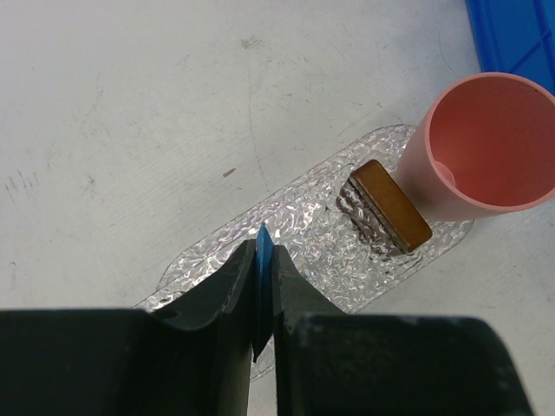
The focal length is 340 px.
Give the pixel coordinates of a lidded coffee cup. Not in the image
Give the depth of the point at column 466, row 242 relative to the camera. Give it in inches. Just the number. 10.9
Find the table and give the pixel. column 131, row 131
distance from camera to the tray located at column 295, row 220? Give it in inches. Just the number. 11.2
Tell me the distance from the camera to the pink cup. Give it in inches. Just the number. 9.2
